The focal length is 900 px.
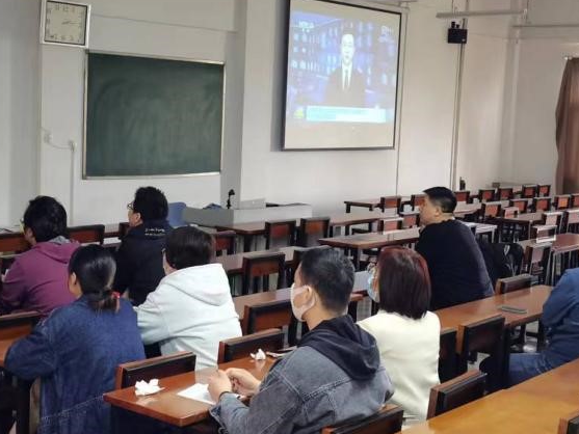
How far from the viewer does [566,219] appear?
33.8 ft

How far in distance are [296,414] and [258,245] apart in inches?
271

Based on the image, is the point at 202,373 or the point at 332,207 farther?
the point at 332,207

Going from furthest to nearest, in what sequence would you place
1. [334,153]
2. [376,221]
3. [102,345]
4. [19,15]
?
1. [334,153]
2. [376,221]
3. [19,15]
4. [102,345]

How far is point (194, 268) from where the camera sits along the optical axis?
381cm

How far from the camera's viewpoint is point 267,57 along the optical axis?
1046cm

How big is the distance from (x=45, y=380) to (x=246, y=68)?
23.6ft

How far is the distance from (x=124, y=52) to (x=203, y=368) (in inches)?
232

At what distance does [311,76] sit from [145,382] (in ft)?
26.9

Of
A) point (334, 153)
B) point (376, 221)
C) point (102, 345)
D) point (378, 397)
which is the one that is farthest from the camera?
point (334, 153)

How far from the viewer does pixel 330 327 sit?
261 cm

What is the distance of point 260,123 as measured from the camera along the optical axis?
10410 millimetres

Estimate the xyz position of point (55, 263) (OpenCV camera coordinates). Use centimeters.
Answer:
(-113, 22, 429)

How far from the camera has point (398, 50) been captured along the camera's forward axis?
40.6 ft

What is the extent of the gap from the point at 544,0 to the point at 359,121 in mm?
4181

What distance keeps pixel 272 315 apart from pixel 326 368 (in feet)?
7.25

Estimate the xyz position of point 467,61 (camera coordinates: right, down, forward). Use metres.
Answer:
(2.67, -2.35, 13.80)

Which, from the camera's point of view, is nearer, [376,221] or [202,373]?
[202,373]

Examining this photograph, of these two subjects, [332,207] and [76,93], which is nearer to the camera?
[76,93]

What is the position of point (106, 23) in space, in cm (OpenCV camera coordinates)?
(-180, -190, 871)

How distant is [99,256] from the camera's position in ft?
10.5

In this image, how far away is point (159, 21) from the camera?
9.27 metres

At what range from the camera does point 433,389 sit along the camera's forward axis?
3.07 metres
